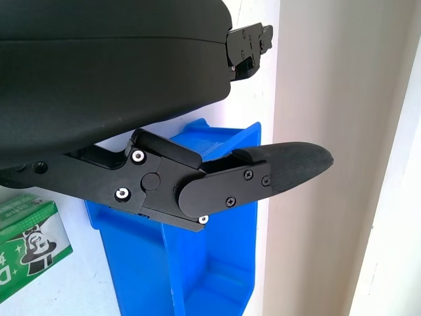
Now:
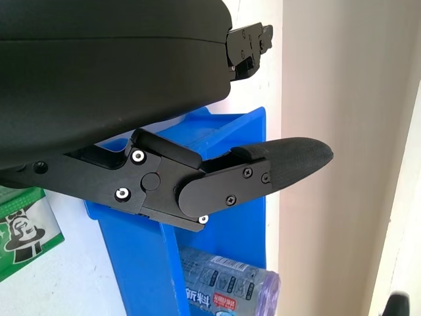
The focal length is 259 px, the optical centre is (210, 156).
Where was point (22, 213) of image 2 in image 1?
[37, 228]
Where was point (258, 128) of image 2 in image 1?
[253, 141]
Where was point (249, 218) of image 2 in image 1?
[241, 225]
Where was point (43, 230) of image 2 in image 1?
[54, 243]
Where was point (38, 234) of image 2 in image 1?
[50, 247]
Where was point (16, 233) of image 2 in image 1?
[31, 247]
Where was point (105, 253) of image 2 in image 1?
[105, 260]
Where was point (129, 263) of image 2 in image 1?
[129, 271]
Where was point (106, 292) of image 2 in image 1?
[105, 297]
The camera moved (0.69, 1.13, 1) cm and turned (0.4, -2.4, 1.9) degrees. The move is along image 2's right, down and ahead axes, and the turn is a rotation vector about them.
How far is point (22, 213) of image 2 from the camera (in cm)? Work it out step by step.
Match in image 1: (37, 228)
Lens distortion: small
Corrected for the turn = (37, 228) rotated by (-0.4, 2.4, -1.9) degrees = (54, 233)
Shift in x = 54 − 22 = 32 px
Pixels from centre = 54 − 210 = -156 px
Depth = (focal length × move right − pixels from centre × move ahead) ÷ shift = (259 × 0.69 − (-156) × 1) ÷ 32 = (178.71 − (-156)) ÷ 32 = 334.71 ÷ 32 = 10.5 cm
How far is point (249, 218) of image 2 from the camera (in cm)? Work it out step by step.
Match in image 1: (241, 225)
Lens distortion: small
Corrected for the turn = (241, 225) rotated by (-0.4, 2.4, -1.9) degrees = (254, 226)
Shift in y = 226 − 218 = 8 px, too small to triangulate
Depth ≈ 25.9 cm
